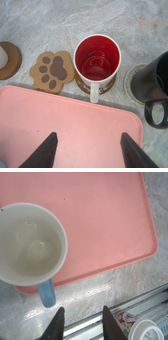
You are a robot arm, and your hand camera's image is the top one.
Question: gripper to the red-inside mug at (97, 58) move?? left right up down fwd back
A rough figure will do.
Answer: 1 in to the right, 1 in up and 7 in forward

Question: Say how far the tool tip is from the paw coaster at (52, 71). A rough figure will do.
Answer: 9 in

